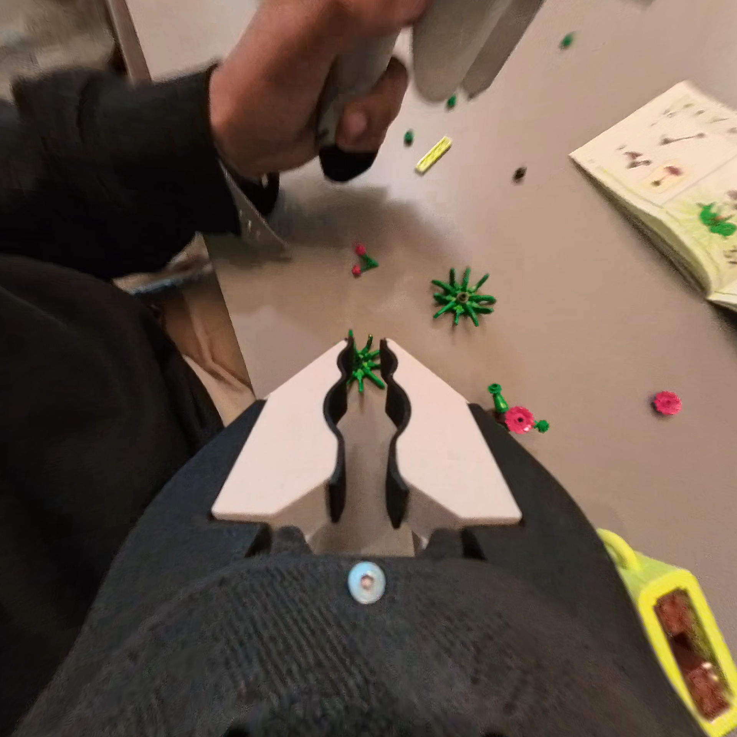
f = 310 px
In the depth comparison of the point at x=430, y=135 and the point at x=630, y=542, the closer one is the point at x=630, y=542.
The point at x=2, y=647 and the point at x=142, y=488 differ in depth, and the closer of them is the point at x=2, y=647.
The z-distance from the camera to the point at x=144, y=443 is 182 mm.
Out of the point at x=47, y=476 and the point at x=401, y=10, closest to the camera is the point at x=401, y=10.
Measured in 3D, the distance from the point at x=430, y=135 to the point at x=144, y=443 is 293 mm.
